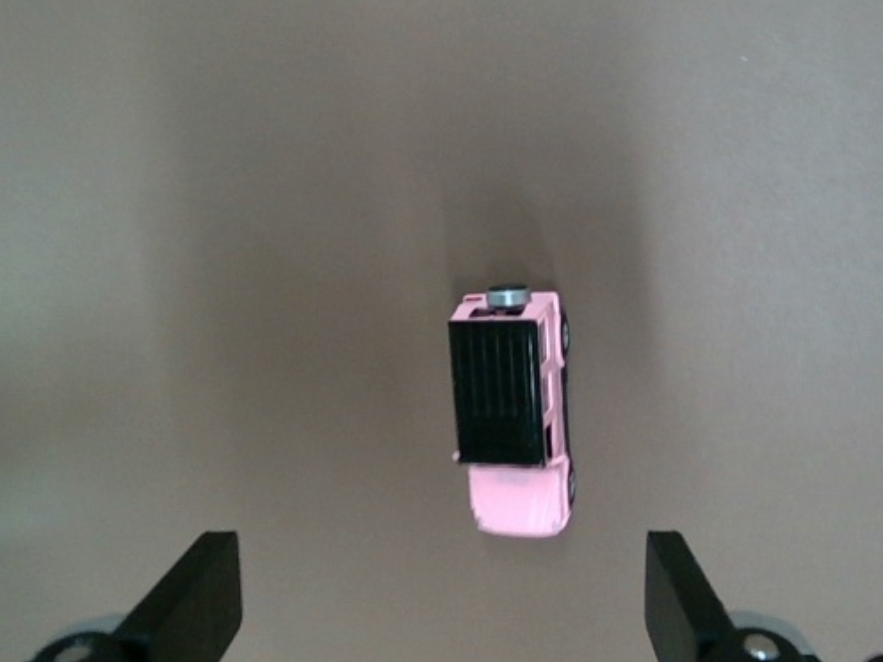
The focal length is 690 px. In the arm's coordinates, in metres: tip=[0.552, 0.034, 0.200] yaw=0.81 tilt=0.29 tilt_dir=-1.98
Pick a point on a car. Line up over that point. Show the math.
Car: at (508, 330)
Where the gripper would land: (569, 338)
Error right in the image ≈ -0.021 m
Error up in the image ≈ 0.013 m
Image right, in the arm's axes = (cos(yaw), sin(yaw)) = (cos(0.81), sin(0.81)) = (0.689, 0.724)
Image up, in the arm's axes = (-sin(yaw), cos(yaw)) = (-0.724, 0.689)
Move = error right × image right + error up × image up = -0.021 × (0.689, 0.724) + 0.013 × (-0.724, 0.689) = (-0.024, -0.006) m
Target = tip + move = (0.552, 0.034) + (-0.024, -0.006) = (0.528, 0.028) m
Length of the move = √((-0.024)² + (-0.006)²) = 0.025 m
Lined up to begin with (within 0.02 m)? 0.025 ≥ 0.02, so no
